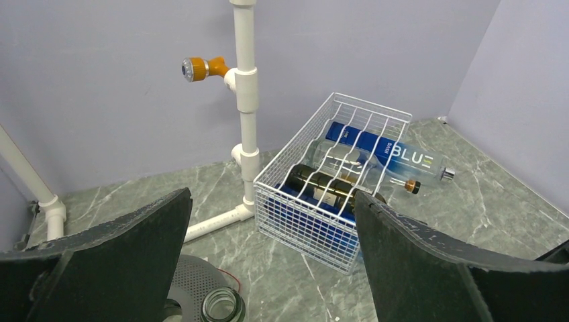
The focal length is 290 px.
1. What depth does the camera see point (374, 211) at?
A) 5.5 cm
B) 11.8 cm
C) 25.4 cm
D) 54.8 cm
B
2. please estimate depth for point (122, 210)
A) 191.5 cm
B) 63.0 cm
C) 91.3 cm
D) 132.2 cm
B
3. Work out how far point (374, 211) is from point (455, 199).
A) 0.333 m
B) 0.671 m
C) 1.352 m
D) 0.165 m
B
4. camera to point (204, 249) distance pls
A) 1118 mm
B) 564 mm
B
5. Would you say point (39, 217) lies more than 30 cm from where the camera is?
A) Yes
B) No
A
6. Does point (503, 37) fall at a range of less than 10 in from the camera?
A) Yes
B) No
B
